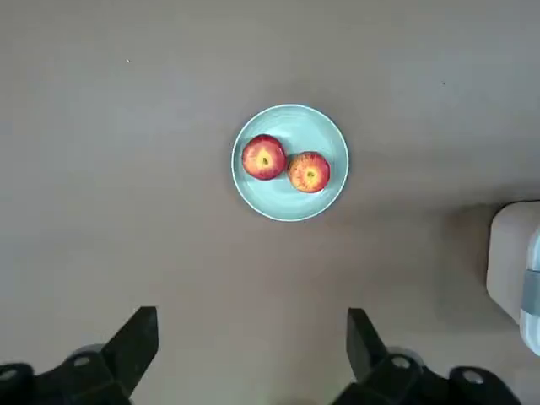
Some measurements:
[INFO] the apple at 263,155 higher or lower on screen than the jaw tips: higher
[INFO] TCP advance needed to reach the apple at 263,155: 36.8 cm
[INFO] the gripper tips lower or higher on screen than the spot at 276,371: higher
